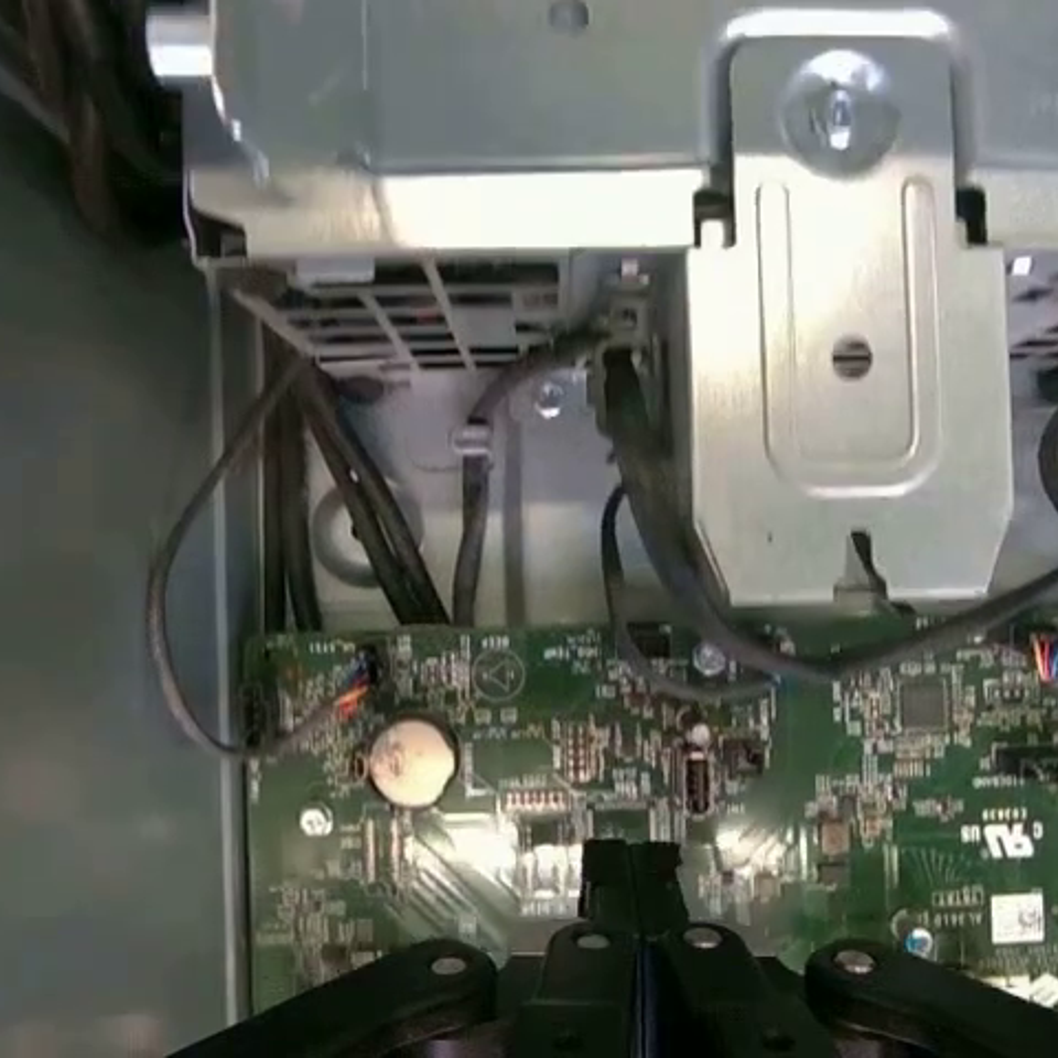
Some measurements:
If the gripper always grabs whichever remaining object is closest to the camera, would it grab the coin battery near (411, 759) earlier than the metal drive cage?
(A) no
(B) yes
A
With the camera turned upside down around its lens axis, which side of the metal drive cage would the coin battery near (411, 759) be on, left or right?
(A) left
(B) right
B
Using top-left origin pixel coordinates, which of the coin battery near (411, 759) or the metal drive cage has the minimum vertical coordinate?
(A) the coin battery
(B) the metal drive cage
B
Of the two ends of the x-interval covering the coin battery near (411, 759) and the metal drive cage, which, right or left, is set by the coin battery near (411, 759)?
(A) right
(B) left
B
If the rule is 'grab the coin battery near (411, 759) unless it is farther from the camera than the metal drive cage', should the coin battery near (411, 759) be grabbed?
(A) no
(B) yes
A
